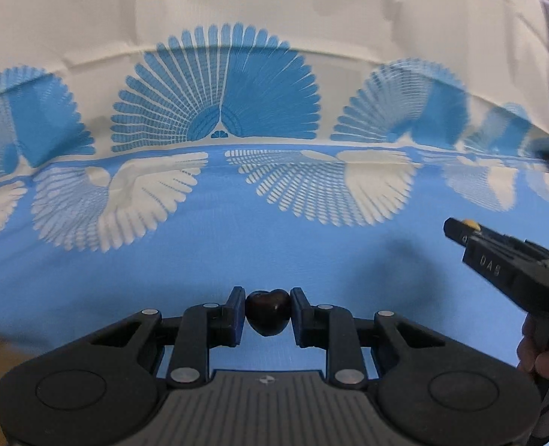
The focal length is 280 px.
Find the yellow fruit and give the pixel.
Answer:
(469, 223)

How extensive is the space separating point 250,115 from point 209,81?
7.0cm

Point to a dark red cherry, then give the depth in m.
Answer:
(268,312), 0.134 m

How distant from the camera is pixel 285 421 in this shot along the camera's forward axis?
0.045 metres

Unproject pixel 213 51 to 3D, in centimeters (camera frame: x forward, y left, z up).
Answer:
(26.7, 6.8, 19.3)

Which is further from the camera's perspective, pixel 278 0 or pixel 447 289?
pixel 447 289

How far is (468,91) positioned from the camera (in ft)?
1.171

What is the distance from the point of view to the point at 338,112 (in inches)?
14.19

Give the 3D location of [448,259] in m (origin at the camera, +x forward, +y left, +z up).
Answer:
(0.302, -0.220, -0.045)

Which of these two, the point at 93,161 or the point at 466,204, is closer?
the point at 93,161

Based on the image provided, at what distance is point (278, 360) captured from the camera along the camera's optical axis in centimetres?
22.2

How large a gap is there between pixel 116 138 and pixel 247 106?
0.171 metres

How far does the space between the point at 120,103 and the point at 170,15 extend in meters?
0.118

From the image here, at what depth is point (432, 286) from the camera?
27.8 centimetres

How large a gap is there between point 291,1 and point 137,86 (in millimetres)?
203

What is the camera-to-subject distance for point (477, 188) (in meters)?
0.387

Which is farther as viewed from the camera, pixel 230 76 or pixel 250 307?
pixel 230 76

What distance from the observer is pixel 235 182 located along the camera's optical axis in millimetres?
324

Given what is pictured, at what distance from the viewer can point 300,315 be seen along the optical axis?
0.107 metres
